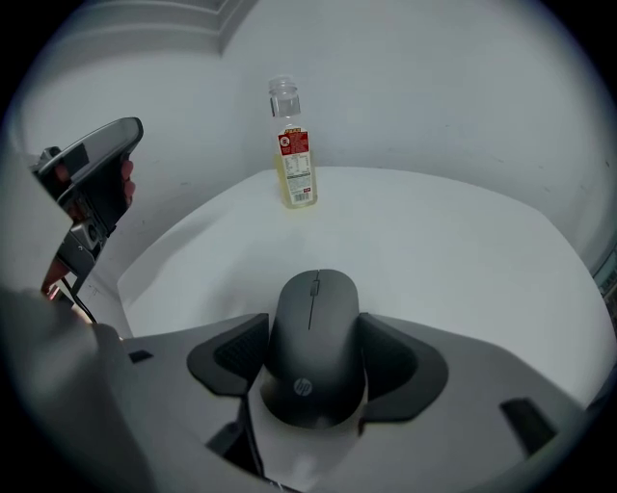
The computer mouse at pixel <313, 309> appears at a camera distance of 8.4 cm.
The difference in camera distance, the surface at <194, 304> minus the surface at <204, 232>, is -11.0 cm.
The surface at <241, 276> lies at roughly 15.4 cm from the camera.
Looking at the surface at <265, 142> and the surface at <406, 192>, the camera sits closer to the surface at <406, 192>.
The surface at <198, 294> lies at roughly 14.0 cm from the camera.
